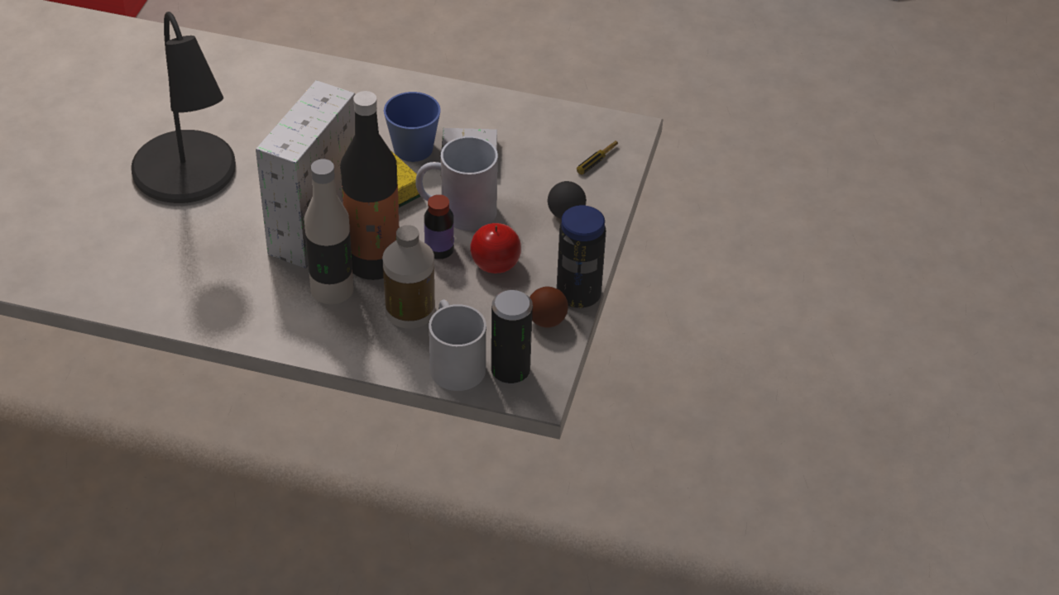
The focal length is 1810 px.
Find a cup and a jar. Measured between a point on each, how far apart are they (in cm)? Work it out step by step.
Cup: at (412, 124), depth: about 274.3 cm
Jar: at (581, 255), depth: about 243.5 cm
Gap across the image: about 32.2 cm
Depth gap = 274.3 - 243.5 = 30.8 cm
Distance = sqrt(gap across the image^2 + depth gap^2) = sqrt(32.2^2 + 30.8^2) = 44.6 cm
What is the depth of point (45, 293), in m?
2.512
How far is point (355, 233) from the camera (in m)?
2.487
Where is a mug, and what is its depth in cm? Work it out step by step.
Position in the image: (457, 346)
Edge pixels: (457, 304), (457, 390)
Apparent size = 390 - 304 = 86 px
Actual size: about 11.4 cm
Distance from the camera = focal length * actual size / apparent size = 1810 * 11.4 / 86 = 239.9 cm
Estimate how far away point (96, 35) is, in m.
2.909
